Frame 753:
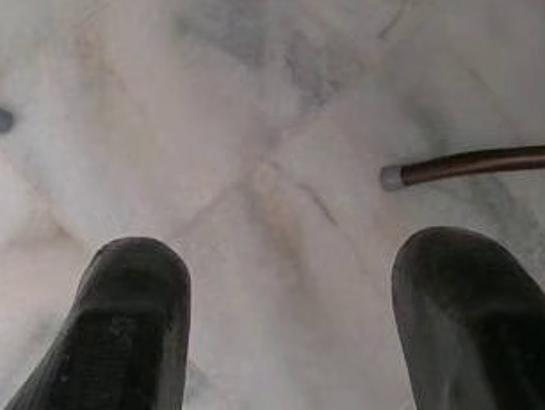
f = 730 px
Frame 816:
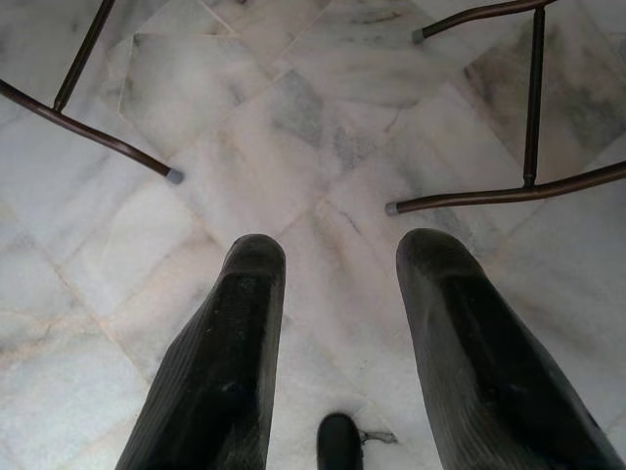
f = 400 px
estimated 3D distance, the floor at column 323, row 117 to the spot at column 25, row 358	28.5 inches.
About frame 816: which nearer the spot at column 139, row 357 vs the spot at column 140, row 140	The spot at column 139, row 357.
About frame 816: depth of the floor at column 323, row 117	32.9 inches.
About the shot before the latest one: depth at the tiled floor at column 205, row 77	32.2 inches.
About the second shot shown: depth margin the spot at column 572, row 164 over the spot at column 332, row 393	5.3 inches.
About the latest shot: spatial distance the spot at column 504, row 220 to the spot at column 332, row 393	17.9 inches.
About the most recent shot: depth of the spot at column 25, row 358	28.0 inches.
